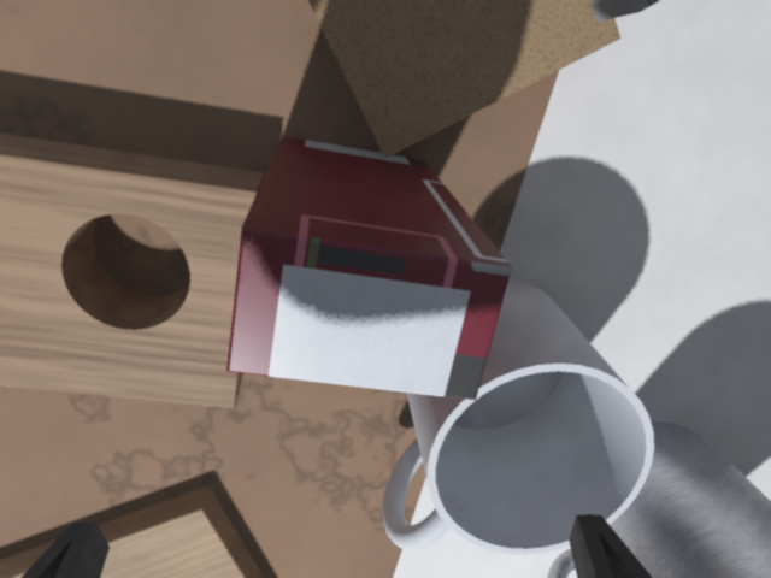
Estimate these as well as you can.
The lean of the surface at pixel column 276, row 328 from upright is 90°.
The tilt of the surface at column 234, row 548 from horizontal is 89°.
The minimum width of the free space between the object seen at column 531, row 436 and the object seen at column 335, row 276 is 3.2 cm.
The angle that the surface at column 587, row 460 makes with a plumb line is 0°.
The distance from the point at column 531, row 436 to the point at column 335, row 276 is 20.1 cm.
